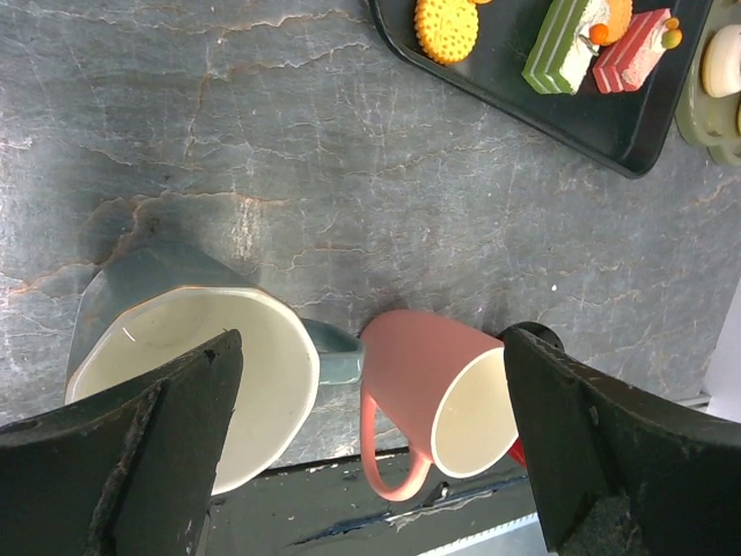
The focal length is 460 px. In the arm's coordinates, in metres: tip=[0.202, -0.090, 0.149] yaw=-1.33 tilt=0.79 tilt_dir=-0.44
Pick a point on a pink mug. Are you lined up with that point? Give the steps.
Pink mug: at (433, 371)
Spot straight below the gripper: (242, 256)
Offset right in the picture ≈ 0.076 m
Offset up in the picture ≈ -0.059 m
Picture right, in the arm's axes = (cos(yaw), sin(yaw)) = (cos(-1.33), sin(-1.33)) = (0.238, -0.971)
Picture up, in the arm's axes = (-sin(yaw), cos(yaw)) = (0.971, 0.238)
Move = offset right × picture right + offset up × picture up = 0.076 × (0.238, -0.971) + (-0.059) × (0.971, 0.238) = (-0.039, -0.088) m
New position = tip + move = (0.202, -0.090) + (-0.039, -0.088) = (0.163, -0.178) m
Distance to move = √((-0.039)² + (-0.088)²) = 0.096 m
Lined up (within 0.02 m)? 0.096 ≥ 0.02, so no
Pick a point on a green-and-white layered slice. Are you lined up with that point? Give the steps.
Green-and-white layered slice: at (559, 58)
Spot straight below the gripper: (242, 256)
Offset right in the picture ≈ 0.226 m
Offset up in the picture ≈ 0.122 m
Picture right, in the arm's axes = (cos(yaw), sin(yaw)) = (cos(-1.33), sin(-1.33)) = (0.238, -0.971)
Picture up, in the arm's axes = (-sin(yaw), cos(yaw)) = (0.971, 0.238)
Move = offset right × picture right + offset up × picture up = 0.226 × (0.238, -0.971) + 0.122 × (0.971, 0.238) = (0.172, -0.190) m
New position = tip + move = (0.202, -0.090) + (0.172, -0.190) = (0.374, -0.280) m
Distance to move = √(0.172² + (-0.190)²) = 0.256 m
Lined up (within 0.02 m)? 0.256 ≥ 0.02, so no
